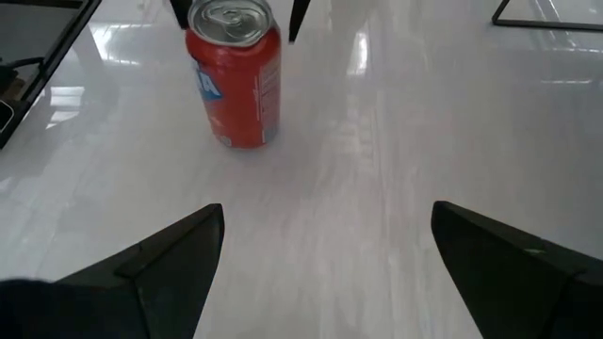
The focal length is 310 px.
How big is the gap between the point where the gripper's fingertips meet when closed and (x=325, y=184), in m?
0.17

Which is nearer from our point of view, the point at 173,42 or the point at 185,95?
the point at 185,95

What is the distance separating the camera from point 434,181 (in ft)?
0.92

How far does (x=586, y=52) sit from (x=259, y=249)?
1.462 feet

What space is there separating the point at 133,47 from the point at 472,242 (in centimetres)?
40.7

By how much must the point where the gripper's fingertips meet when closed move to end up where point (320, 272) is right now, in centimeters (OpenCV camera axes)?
(0.5, 6.3, 13.3)

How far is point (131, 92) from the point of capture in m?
0.33

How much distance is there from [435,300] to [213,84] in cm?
23.1

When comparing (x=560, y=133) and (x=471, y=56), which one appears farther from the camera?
(x=471, y=56)

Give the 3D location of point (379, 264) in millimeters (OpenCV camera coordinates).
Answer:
(63, 76, 245)

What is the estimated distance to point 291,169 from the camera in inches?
11.25

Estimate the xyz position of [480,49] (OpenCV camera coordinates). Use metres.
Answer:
(0.217, -0.145, 0.366)

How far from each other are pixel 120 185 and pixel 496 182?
13.62 inches

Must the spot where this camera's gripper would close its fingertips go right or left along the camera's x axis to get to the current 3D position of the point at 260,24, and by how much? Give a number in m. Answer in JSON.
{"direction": "left", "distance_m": 0.036}

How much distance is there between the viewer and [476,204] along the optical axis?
27.1 cm

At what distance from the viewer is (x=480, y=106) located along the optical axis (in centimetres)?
32.3

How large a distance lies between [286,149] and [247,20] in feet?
0.42

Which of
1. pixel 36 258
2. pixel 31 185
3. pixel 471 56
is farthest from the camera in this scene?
pixel 471 56

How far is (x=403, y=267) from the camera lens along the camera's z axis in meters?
0.24

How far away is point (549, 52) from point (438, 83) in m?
0.16

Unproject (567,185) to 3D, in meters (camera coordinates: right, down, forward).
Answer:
(0.248, 0.015, 0.281)

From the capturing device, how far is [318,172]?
284 millimetres

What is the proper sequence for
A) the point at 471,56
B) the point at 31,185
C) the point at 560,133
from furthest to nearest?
the point at 471,56 > the point at 560,133 > the point at 31,185

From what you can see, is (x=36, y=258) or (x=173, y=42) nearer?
(x=36, y=258)

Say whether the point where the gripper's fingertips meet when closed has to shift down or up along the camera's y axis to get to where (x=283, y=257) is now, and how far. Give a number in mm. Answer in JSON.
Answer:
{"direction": "down", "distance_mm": 53}

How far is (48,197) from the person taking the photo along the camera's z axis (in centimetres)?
26.9

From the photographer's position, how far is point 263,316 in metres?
0.23
